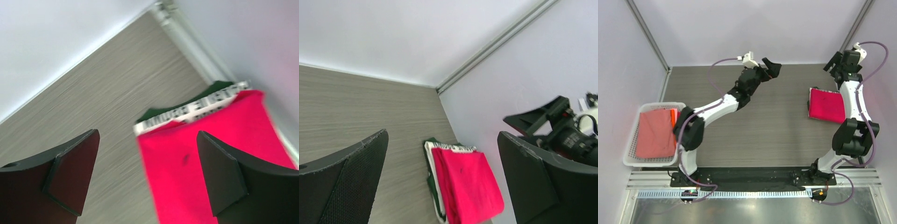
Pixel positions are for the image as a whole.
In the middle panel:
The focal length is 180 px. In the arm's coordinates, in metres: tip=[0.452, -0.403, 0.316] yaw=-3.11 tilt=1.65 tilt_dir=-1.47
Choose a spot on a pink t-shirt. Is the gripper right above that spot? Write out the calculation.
Pink t-shirt: pixel (470, 182)
Where the gripper would land: (324, 219)
Offset right in the picture ~ 0.300 m
Offset up in the picture ~ 0.136 m
Picture right, in the arm's axes = (cos(yaw), sin(yaw)) = (cos(-3.11), sin(-3.11)) = (-1.000, -0.032)
Picture up, in the arm's axes = (-sin(yaw), cos(yaw)) = (0.032, -1.000)
Move = offset right * picture right + offset up * picture up = 0.300 * (-1.000, -0.032) + 0.136 * (0.032, -1.000) = (-0.296, -0.146) m
Goal = tip + move = (0.452, -0.403) + (-0.296, -0.146) = (0.156, -0.549) m
Length of the move = sqrt((-0.296)**2 + (-0.146)**2) = 0.330 m
Lined up (within 0.02 m)? 0.330 >= 0.02, so no
